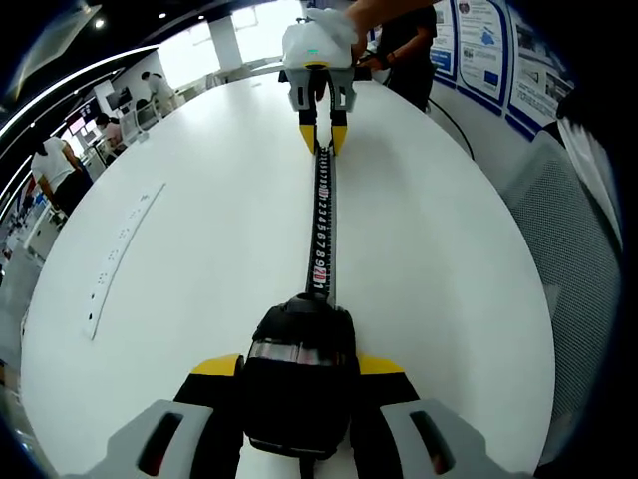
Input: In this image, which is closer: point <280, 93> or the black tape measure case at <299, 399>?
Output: black tape measure case at <299, 399>
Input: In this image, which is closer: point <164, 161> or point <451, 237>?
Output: point <451, 237>
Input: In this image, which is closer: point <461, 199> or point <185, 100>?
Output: point <461, 199>
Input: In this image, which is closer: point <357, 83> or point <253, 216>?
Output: point <253, 216>
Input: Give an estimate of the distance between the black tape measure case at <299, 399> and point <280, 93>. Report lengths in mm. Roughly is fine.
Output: 829
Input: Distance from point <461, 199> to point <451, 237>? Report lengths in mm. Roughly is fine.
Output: 80
